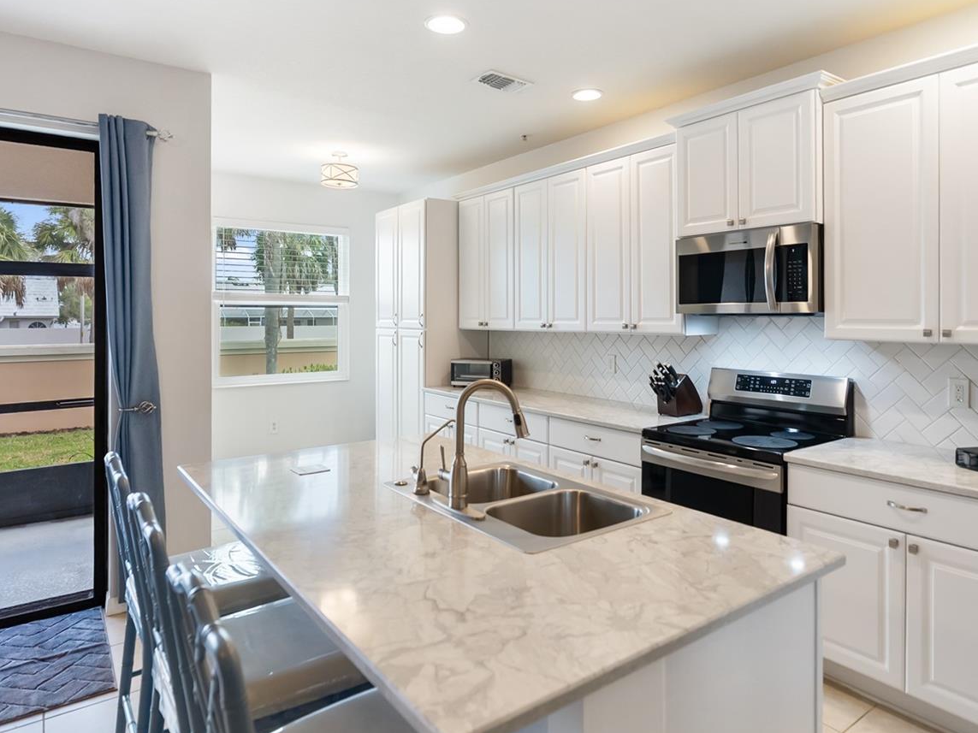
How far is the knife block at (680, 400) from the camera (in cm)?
356.1
